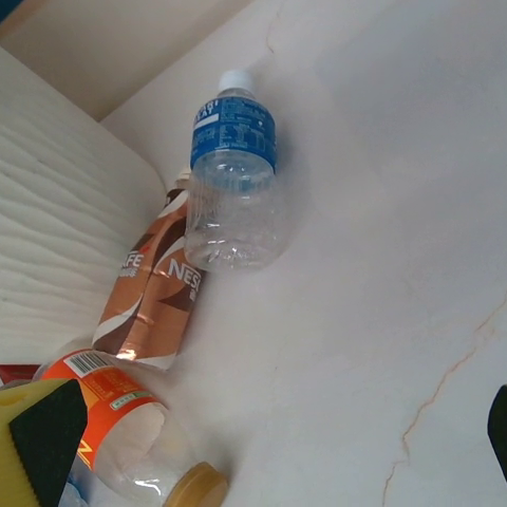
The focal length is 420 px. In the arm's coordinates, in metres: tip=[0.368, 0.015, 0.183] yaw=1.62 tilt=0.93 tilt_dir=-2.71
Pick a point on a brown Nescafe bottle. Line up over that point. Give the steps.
Brown Nescafe bottle: pixel (151, 301)
Spot straight below the gripper: (420, 409)
Error right in the picture ~ -0.162 m
Error up in the picture ~ 0.069 m
Picture right, in the arm's axes = (cos(yaw), sin(yaw)) = (cos(1.62), sin(1.62)) = (-0.049, 0.999)
Picture up, in the arm's axes = (-sin(yaw), cos(yaw)) = (-0.999, -0.049)
Move = error right * picture right + error up * picture up = -0.162 * (-0.049, 0.999) + 0.069 * (-0.999, -0.049) = (-0.061, -0.165) m
Goal = tip + move = (0.368, 0.015) + (-0.061, -0.165) = (0.307, -0.150) m
Distance to move = sqrt((-0.061)**2 + (-0.165)**2) = 0.176 m
Lined up before moving (within 0.02 m)? 0.176 >= 0.02, so no
